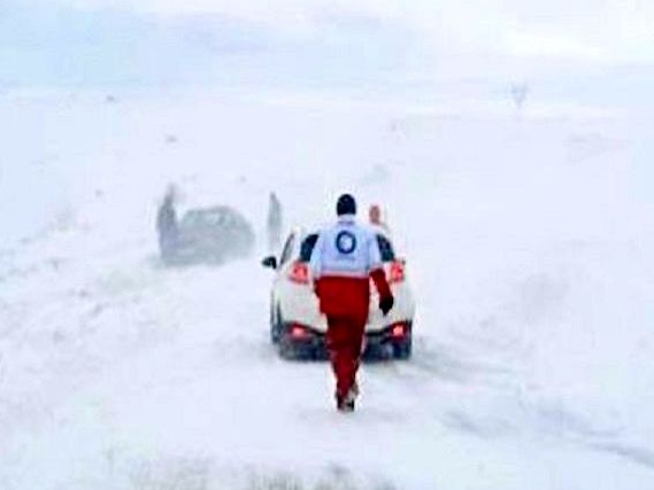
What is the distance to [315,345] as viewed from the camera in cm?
1301

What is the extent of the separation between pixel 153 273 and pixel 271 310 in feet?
41.0

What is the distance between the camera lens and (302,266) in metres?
12.8

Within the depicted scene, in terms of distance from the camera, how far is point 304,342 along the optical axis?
1285cm

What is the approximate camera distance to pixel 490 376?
1231cm

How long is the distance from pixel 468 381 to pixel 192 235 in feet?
57.3

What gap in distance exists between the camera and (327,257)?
10.1 m

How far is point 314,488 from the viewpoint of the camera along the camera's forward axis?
7.27 m

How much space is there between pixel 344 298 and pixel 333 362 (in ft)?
2.14

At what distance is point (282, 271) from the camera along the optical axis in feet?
43.8

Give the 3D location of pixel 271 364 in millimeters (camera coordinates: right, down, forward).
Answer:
(-706, 1539, 12634)

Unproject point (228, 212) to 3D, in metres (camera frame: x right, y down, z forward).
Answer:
(-2.95, -0.94, 29.81)

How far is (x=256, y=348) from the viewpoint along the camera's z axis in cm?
1389

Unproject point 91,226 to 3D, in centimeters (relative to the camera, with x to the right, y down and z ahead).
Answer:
(-990, -73, 4210)

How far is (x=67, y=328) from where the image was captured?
50.2ft
